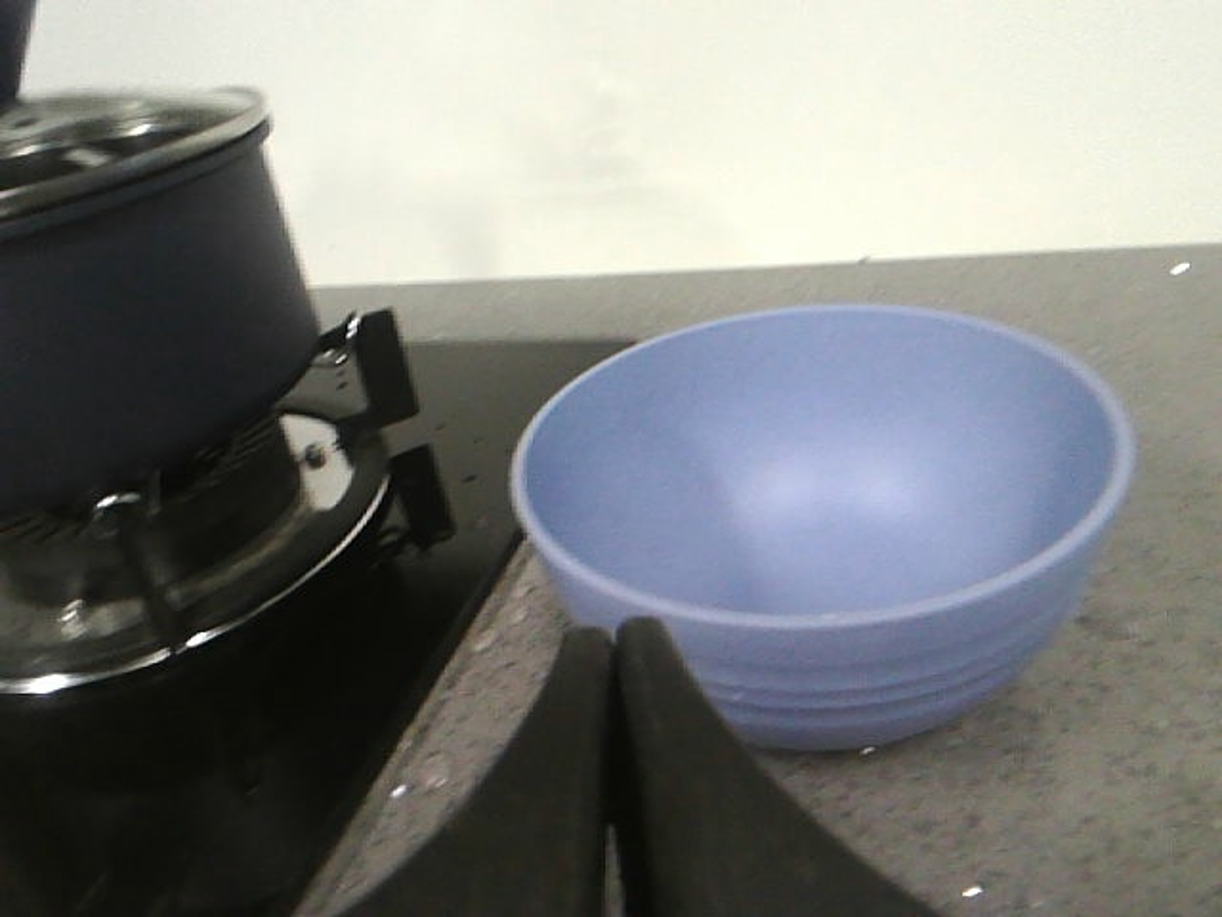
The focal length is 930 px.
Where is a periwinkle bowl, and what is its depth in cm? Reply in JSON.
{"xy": [860, 501], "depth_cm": 29.8}
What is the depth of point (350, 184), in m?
0.582
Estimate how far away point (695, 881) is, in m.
0.064
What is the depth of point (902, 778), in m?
0.228
